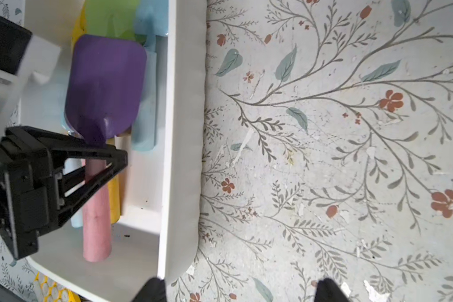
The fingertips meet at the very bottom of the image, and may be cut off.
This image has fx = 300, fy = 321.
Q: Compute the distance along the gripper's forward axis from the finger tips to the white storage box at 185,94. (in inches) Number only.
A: 7.2
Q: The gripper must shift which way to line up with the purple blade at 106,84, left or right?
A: left
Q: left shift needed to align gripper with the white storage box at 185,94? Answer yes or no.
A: Yes.
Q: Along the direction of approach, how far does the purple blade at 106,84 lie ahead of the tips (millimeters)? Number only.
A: 197
